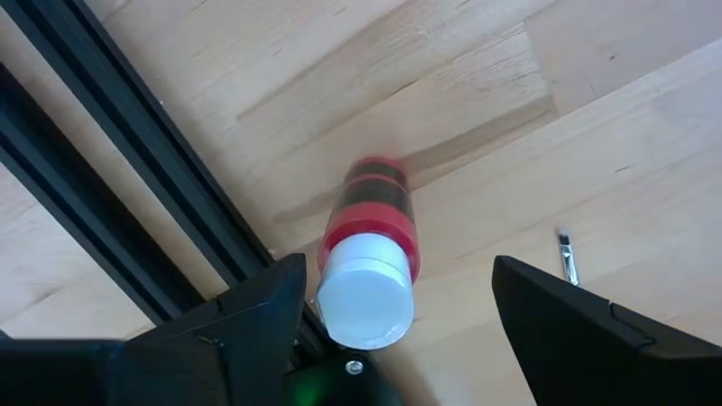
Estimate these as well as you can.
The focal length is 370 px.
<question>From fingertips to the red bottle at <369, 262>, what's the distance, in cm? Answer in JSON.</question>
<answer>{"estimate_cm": 1.3}</answer>
